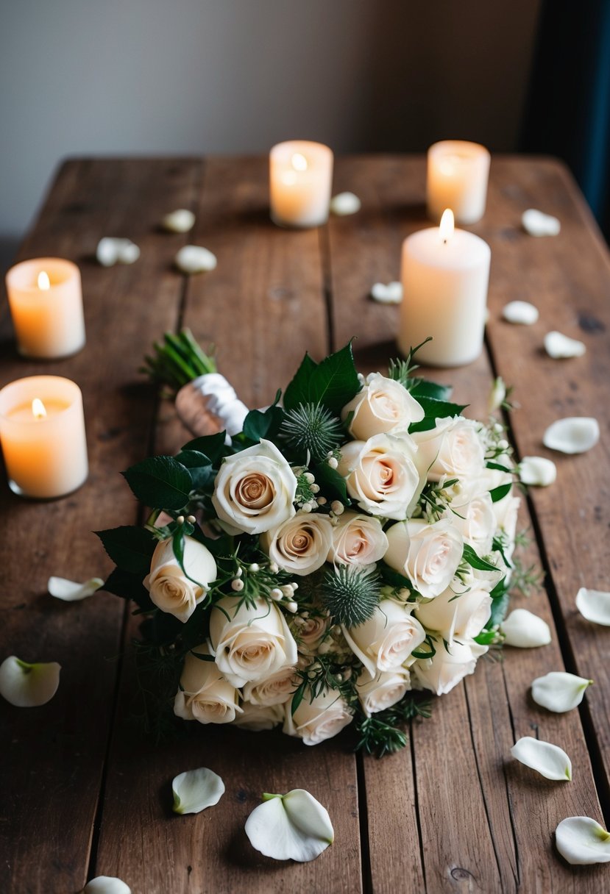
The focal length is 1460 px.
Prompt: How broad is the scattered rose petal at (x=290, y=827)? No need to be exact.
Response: 6 cm

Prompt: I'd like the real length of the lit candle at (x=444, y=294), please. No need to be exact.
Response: 15 cm

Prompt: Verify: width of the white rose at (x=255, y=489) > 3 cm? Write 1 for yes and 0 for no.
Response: 1

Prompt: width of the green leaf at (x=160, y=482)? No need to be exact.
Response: 4 cm

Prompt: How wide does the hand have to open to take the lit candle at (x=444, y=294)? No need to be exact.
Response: 8 cm

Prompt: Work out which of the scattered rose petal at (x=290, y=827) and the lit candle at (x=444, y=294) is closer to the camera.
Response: the scattered rose petal

